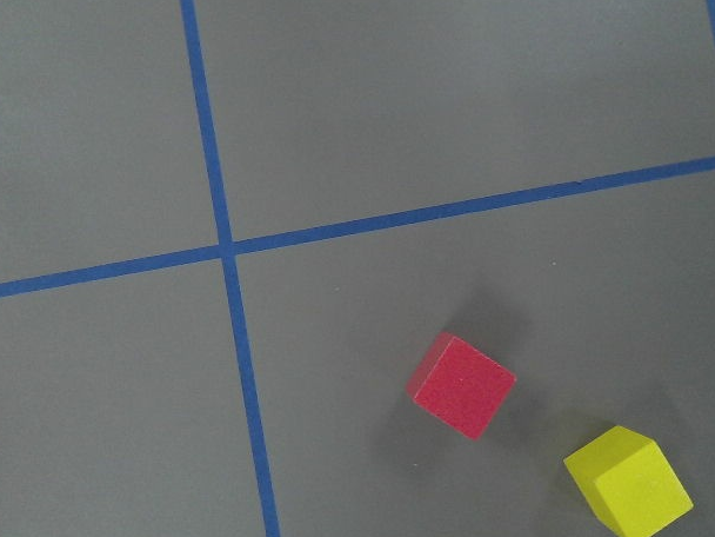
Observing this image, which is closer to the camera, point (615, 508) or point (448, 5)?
point (615, 508)

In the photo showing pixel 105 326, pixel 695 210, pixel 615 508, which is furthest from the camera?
pixel 695 210

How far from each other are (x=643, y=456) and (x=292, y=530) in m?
0.247

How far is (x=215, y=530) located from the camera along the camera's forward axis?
390 mm

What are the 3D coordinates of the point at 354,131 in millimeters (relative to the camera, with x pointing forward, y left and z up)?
(410, 2, 103)

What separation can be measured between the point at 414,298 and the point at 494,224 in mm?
83

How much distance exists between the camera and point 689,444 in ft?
1.344

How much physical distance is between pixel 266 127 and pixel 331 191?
0.067 metres

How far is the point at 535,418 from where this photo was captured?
1.330 ft

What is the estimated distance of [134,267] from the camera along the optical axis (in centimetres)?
39.7

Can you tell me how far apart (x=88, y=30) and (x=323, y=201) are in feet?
0.708

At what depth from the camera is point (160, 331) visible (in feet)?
1.298

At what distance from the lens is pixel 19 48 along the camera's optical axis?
1.316 feet

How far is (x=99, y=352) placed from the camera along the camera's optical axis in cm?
39.3

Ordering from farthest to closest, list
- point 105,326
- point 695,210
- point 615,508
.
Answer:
point 695,210 > point 105,326 > point 615,508

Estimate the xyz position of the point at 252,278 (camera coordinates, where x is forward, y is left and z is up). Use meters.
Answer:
(0.401, 0.077, -0.007)

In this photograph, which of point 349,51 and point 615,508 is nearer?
point 615,508

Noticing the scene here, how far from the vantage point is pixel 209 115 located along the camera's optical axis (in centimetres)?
40.5

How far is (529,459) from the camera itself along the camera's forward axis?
0.404 meters

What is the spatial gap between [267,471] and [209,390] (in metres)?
0.072

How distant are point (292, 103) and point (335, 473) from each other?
275 millimetres

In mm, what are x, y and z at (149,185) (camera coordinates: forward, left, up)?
(400, 152, 61)

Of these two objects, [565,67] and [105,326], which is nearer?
[105,326]
